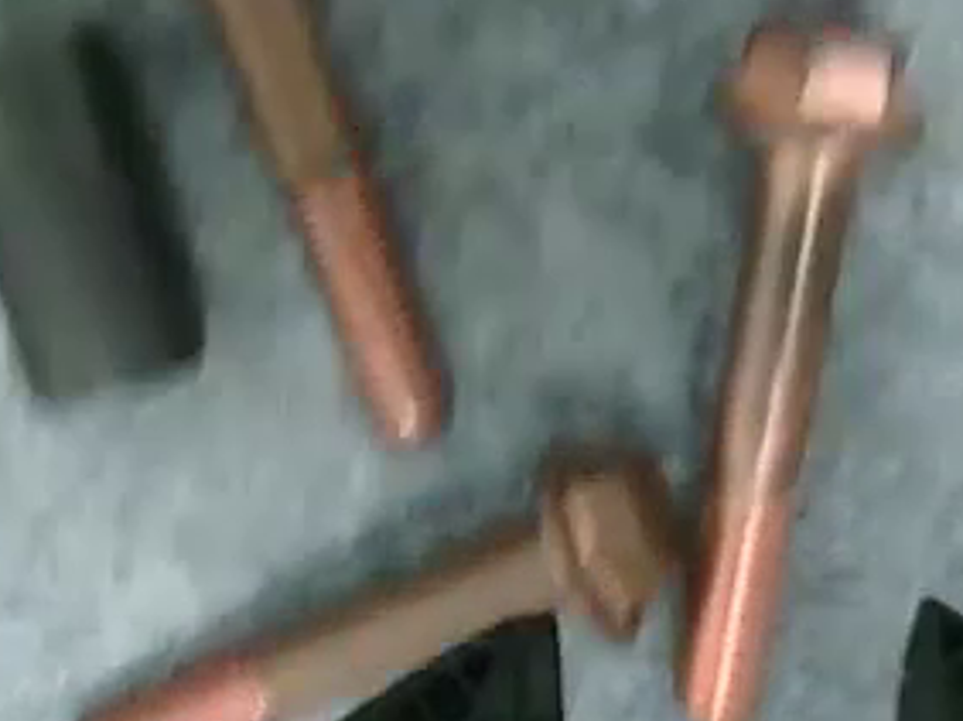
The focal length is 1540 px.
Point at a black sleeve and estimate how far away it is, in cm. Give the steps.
Position in the image: (66, 206)
Edge pixels: (13, 35), (134, 380)
Span in the image = sqrt((134 - 13)**2 + (380 - 35)**2) = 366 px
Physical span ~ 3.3 cm
Distance = focal length * physical span / span in the image = 1540 * 3.3 / 366 = 13.9 cm
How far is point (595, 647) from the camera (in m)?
0.174
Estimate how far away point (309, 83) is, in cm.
14.7
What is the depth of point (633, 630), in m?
0.158
